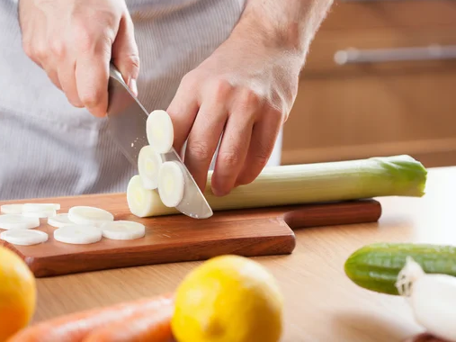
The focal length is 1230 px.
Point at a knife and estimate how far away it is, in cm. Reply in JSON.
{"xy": [136, 139], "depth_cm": 111.3}
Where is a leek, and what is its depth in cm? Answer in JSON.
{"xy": [302, 184], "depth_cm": 112.5}
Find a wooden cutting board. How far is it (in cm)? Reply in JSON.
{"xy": [181, 234], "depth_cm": 103.1}
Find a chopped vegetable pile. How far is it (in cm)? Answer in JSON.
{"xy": [63, 223], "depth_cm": 104.5}
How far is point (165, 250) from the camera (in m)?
1.002
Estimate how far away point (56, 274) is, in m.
0.972
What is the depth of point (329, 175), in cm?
113.3
